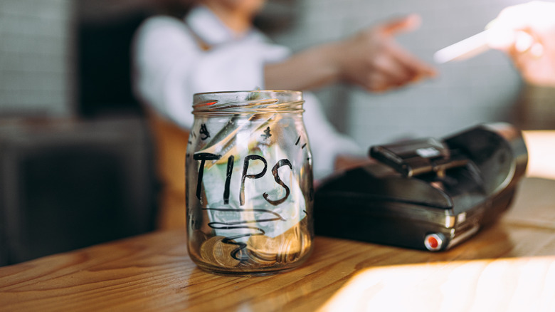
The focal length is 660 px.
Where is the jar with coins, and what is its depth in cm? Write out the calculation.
Position in the image: (248, 183)
Edges: (248, 92), (250, 274)
Apparent span = sqrt((250 - 248)^2 + (274 - 92)^2) = 182 px
Physical span ≈ 13.9 cm
Depth = focal length * physical span / apparent span = 660 * 13.9 / 182 = 50.4 cm
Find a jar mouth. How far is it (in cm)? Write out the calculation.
Position in the image: (247, 102)
Edges: (193, 104), (304, 101)
Apparent span = sqrt((304 - 193)^2 + (104 - 101)^2) = 111 px
Physical span ≈ 8.5 cm
Depth = focal length * physical span / apparent span = 660 * 8.5 / 111 = 50.5 cm
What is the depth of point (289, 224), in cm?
51.0
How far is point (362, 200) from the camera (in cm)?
60.4
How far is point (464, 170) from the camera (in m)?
0.639
